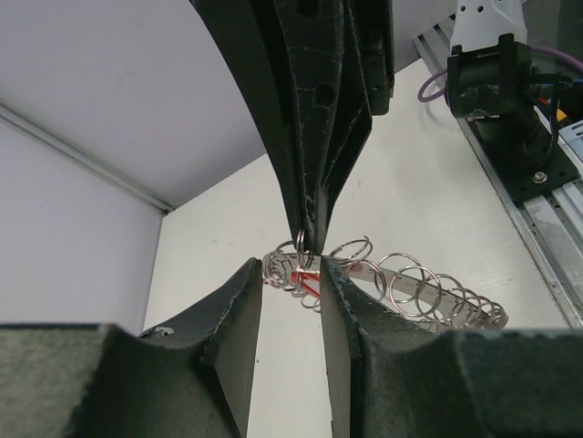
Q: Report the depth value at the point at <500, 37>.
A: about 13.6 in
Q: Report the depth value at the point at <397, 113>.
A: about 23.5 in
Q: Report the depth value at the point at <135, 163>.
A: about 33.4 in
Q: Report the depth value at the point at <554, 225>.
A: about 15.2 in
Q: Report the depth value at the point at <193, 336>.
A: about 2.8 in
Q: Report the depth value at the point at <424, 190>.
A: about 19.6 in
